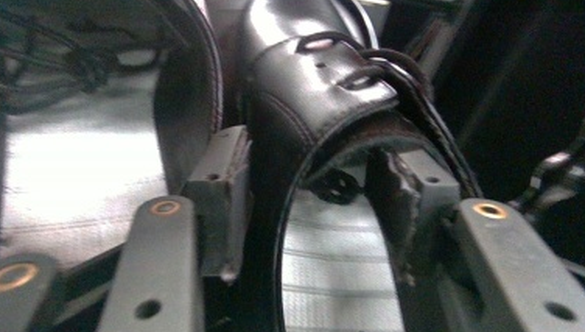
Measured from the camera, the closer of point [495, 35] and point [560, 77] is point [560, 77].
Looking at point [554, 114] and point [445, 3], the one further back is point [445, 3].
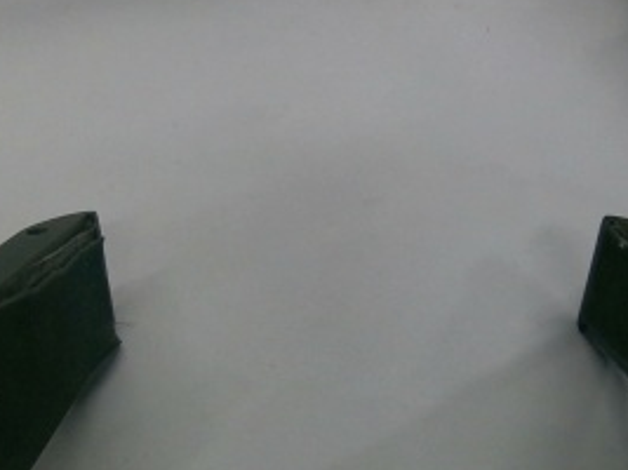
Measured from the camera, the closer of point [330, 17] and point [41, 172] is point [41, 172].
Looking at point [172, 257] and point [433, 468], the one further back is point [172, 257].
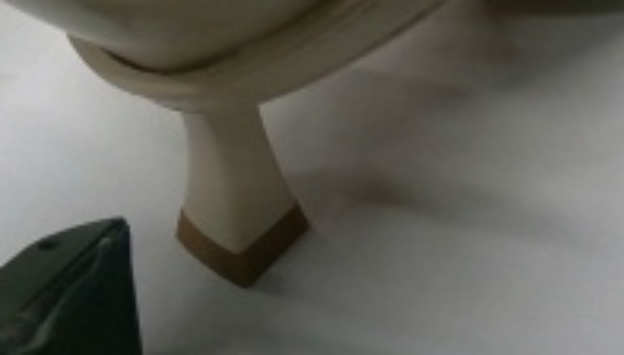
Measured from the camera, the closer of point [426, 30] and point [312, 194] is point [312, 194].
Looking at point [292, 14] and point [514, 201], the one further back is point [514, 201].
